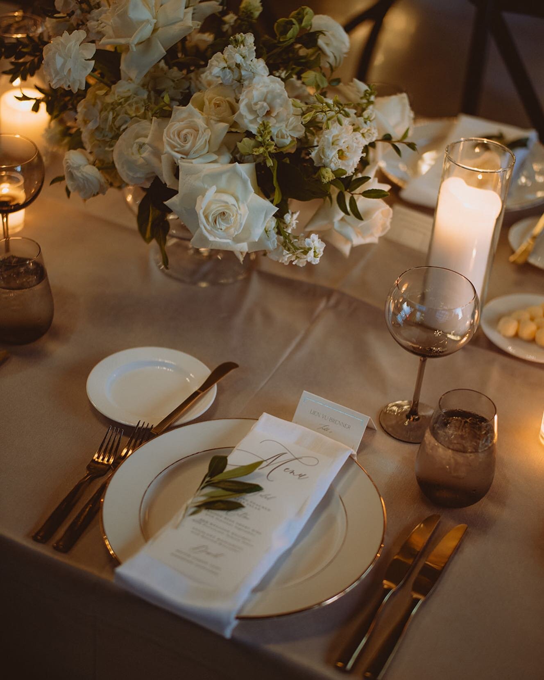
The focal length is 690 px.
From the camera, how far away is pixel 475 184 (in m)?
1.12

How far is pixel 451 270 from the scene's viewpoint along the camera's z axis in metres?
1.04

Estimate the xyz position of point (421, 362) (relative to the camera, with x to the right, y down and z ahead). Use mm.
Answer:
(211, 31, 969)

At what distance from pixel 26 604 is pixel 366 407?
1.77 feet

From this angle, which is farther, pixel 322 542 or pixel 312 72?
pixel 312 72

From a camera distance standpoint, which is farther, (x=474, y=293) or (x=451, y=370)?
(x=451, y=370)

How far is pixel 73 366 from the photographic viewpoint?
3.52 feet

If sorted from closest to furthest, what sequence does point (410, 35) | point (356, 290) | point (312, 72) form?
point (312, 72), point (356, 290), point (410, 35)

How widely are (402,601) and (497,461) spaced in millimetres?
298

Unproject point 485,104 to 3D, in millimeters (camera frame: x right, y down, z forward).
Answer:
(719, -793, 2316)

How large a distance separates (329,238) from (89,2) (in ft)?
1.70

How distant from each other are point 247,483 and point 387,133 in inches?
25.9

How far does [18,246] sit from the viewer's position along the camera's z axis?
1092mm

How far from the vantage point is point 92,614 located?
2.58 feet

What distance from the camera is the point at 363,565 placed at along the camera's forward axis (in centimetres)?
74

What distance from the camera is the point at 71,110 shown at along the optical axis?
3.79 ft

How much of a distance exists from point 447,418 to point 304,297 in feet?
1.56

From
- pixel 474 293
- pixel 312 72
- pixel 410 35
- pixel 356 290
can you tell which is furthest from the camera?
pixel 410 35

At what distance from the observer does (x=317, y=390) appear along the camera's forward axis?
108 cm

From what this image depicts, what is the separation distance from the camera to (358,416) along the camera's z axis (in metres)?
0.95

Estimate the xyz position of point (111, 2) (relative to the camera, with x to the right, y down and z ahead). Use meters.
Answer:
(-0.24, -0.51, 1.04)

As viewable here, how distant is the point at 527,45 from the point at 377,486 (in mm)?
1842
